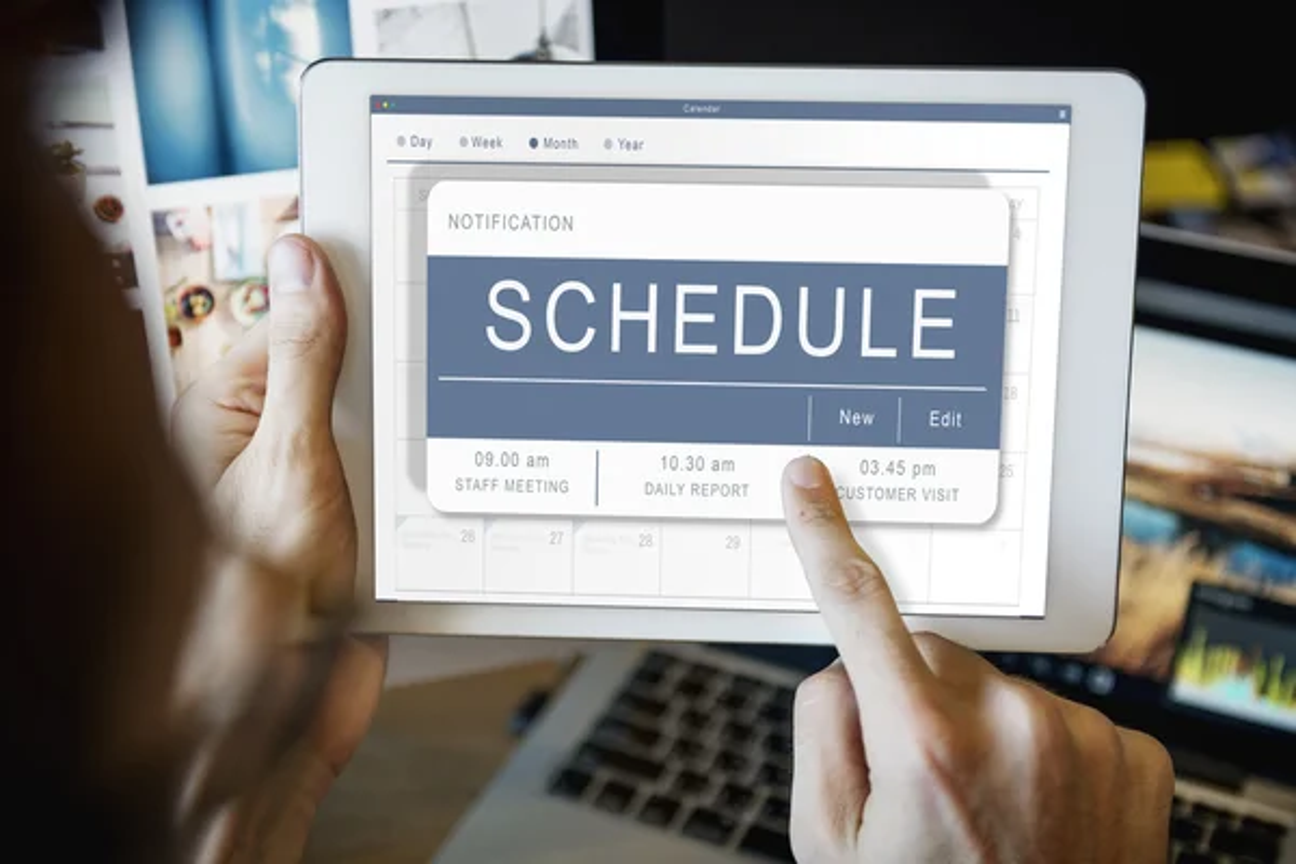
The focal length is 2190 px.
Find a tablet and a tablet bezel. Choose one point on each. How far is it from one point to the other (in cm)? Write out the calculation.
Tablet: at (729, 340), depth ≈ 63.0 cm
Tablet bezel: at (1078, 333), depth ≈ 63.2 cm
Gap in the image plane ≈ 10.1 cm
Depth gap = 63.2 − 63.0 = 0.2 cm
Total distance = √(gap in the image plane² + depth gap²) = √(10.1² + 0.2²) = 10.1 cm
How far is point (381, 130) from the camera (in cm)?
62.9
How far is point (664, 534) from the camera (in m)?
0.642
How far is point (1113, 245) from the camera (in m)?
0.629
